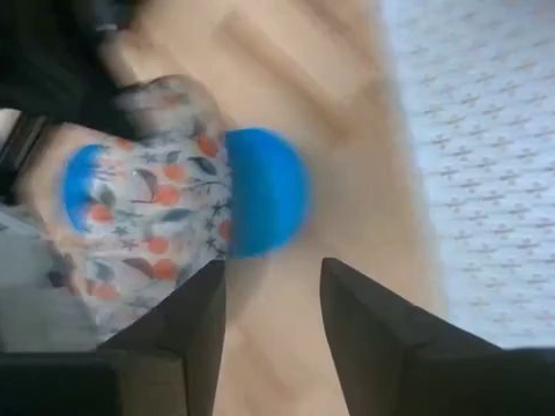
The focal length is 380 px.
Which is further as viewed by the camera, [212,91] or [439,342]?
[212,91]

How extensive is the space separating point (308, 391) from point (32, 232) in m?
0.448

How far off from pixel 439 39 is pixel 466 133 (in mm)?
48

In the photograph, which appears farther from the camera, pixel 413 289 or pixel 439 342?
pixel 413 289

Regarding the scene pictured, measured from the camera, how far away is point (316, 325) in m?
0.355

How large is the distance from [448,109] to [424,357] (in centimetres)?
15.9

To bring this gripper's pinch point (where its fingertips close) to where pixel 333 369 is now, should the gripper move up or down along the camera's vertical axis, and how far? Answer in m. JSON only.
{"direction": "down", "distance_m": 0.130}

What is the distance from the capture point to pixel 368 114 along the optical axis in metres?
0.337

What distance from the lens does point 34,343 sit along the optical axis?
514 millimetres

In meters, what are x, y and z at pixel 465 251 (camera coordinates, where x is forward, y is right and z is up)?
(0.185, 0.088, -0.021)

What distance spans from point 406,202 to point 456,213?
140mm

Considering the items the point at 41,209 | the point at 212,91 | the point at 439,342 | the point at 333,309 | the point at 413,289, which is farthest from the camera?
the point at 41,209

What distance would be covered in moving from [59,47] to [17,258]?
1.612 ft

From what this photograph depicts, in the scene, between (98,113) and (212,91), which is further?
(212,91)

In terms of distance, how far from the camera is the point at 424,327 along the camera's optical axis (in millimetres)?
68

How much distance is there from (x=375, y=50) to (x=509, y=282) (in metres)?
0.232

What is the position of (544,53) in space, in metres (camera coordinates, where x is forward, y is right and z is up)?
(0.175, 0.116, 0.068)

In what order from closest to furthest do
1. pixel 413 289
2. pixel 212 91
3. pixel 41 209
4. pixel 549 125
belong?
1. pixel 549 125
2. pixel 413 289
3. pixel 212 91
4. pixel 41 209

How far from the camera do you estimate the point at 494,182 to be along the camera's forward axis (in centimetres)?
18.2

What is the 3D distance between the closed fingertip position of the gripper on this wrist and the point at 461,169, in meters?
0.123

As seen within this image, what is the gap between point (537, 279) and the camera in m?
0.175

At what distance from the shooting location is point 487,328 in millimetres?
182

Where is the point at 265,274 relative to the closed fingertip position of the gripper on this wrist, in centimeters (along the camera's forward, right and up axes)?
(26.6, -1.3, -4.8)

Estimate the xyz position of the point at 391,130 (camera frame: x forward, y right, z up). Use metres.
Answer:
(0.329, 0.096, 0.067)

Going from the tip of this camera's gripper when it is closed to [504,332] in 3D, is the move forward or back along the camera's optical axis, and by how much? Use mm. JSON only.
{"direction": "forward", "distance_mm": 70}

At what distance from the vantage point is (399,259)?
32.7 centimetres

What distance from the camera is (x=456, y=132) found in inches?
7.39
